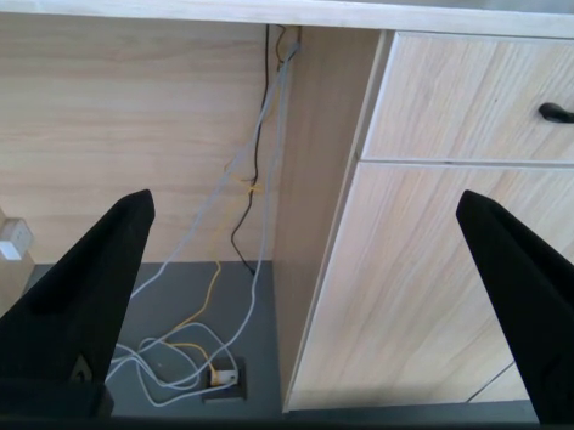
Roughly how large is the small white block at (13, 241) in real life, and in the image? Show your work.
True size ≈ 11.3 cm
Endpoints: (5, 258), (24, 220)
Apparent size = √((24 − 5)² + (258 − 220)²) = 42 px
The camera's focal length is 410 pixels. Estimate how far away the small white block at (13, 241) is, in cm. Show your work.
Distance = focal length × true size ÷ apparent size = 410 × 11.3 ÷ 42 = 110.3 cm
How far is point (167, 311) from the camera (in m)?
1.218
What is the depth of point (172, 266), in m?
1.312
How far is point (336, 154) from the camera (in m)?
0.471
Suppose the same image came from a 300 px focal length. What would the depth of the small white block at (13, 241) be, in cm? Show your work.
Distance = focal length × true size ÷ apparent size = 300 × 11.3 ÷ 42 = 80.7 cm
